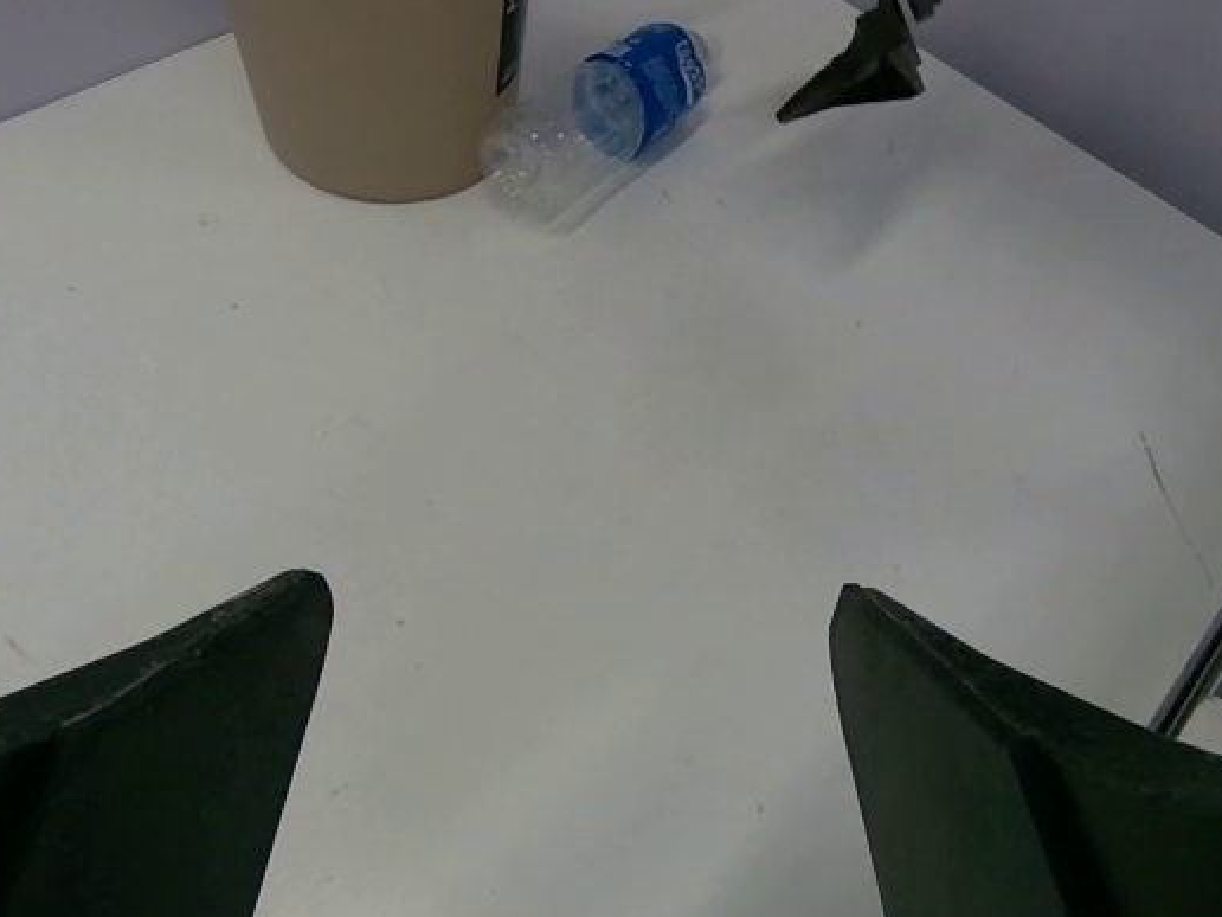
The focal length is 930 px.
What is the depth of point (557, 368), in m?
0.509
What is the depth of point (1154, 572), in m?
0.491
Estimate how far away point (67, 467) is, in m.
0.441
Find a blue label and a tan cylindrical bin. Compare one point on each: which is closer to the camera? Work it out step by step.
Blue label: pixel (657, 55), depth ~ 57.1 cm
Tan cylindrical bin: pixel (380, 27), depth ~ 45.8 cm
Depths: 45.8 < 57.1
Closer to the camera: tan cylindrical bin
